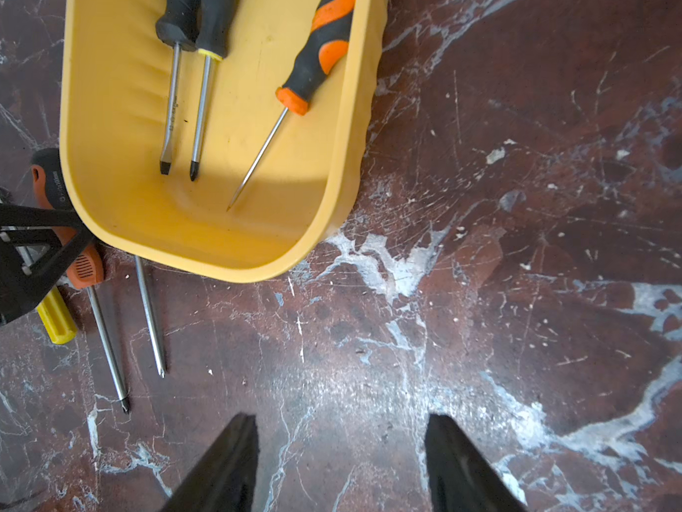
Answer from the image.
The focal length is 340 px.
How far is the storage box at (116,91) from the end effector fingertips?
~21.1 cm
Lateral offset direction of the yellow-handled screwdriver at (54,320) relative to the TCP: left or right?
left
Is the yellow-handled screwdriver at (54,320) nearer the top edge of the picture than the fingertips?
yes
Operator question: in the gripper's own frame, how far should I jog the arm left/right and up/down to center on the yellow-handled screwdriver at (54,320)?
left by 23.1 cm; down by 8.9 cm
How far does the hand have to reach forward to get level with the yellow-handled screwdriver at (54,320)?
~14.9 cm
